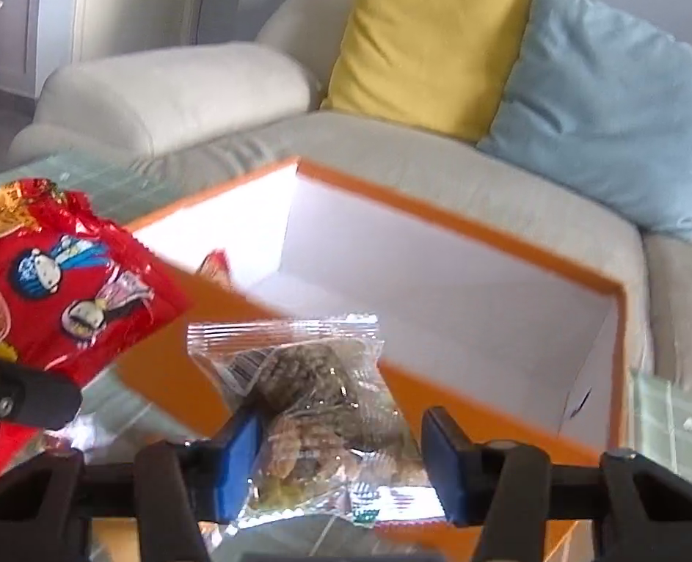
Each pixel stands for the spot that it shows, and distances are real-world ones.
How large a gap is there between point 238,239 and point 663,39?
3.049ft

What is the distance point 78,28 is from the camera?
2018 millimetres

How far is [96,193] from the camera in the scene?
594 mm

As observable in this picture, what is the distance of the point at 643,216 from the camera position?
33.33 inches

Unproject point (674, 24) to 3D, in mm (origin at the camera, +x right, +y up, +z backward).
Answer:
(792, 623, -1051)

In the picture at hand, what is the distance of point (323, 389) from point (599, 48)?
0.983 metres

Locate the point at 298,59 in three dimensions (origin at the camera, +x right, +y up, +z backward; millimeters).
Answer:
(-113, 526, -1227)

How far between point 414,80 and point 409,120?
0.085m

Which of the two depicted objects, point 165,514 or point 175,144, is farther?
point 175,144

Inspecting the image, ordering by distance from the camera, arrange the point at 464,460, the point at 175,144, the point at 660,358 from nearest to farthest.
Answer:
the point at 464,460, the point at 660,358, the point at 175,144

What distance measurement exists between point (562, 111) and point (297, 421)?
0.931 metres

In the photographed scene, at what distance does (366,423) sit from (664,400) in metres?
0.439

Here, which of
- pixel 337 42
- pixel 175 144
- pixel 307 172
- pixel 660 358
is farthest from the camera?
pixel 337 42

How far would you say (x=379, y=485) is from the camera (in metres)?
0.129

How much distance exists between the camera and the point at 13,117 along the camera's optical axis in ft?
6.531

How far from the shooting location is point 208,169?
28.27 inches

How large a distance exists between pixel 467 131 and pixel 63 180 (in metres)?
0.742

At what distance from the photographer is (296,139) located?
85.9 cm

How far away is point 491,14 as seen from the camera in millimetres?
968

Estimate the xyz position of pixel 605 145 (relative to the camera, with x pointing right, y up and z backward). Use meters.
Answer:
(0.454, 0.238, -0.869)

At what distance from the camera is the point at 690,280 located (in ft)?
2.253
